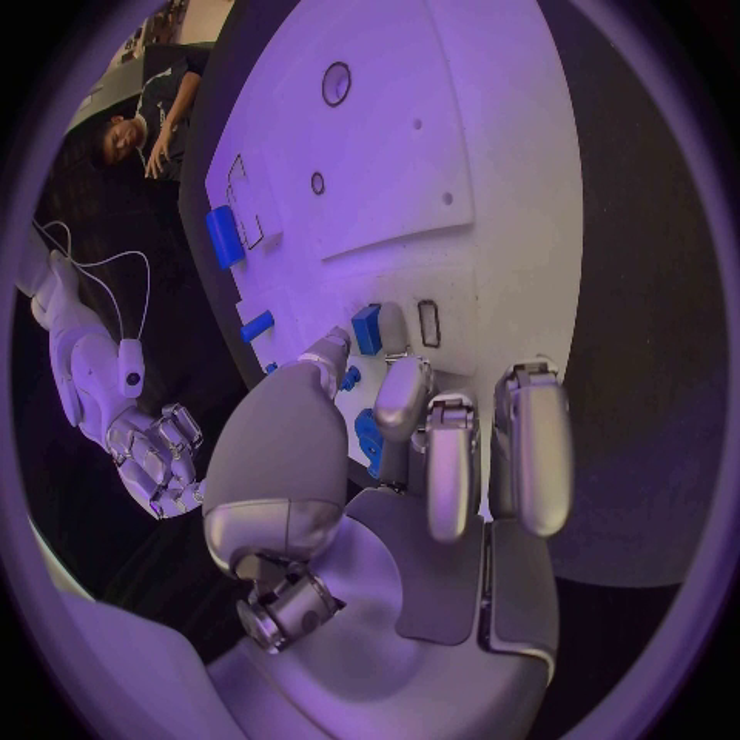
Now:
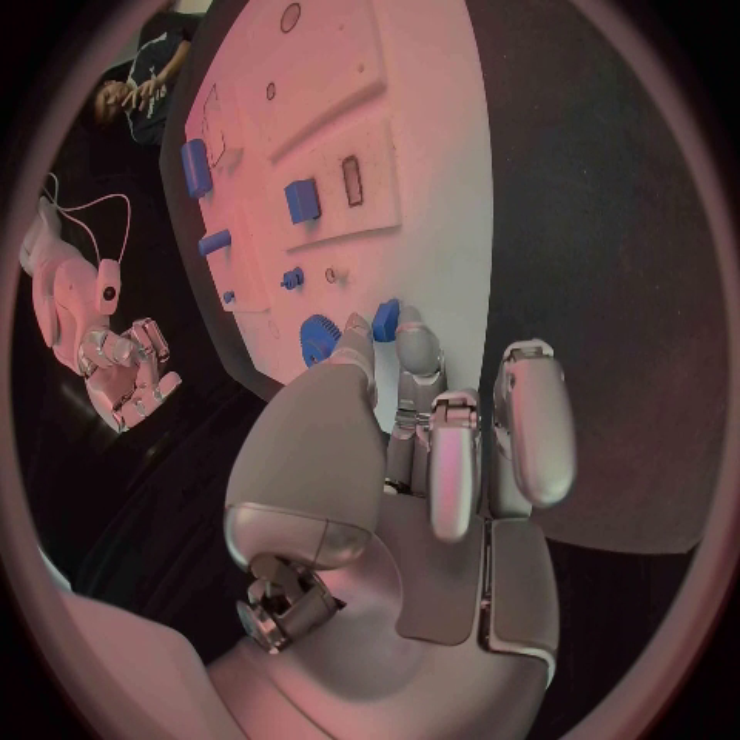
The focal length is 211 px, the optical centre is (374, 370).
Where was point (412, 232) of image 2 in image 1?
[484, 377]
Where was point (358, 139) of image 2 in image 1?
[439, 286]
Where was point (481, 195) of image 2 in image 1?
[554, 359]
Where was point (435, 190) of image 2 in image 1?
[513, 349]
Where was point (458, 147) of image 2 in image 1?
[542, 314]
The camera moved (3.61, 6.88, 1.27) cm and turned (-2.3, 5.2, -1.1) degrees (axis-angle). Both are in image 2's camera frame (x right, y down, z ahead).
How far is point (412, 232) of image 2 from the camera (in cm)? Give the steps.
Match in image 1: (484, 377)
Lens distortion: too large to triangulate
Depth: about 11.9 cm
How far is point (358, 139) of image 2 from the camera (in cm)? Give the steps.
Match in image 1: (439, 286)
Lens distortion: too large to triangulate
Depth: about 9.7 cm
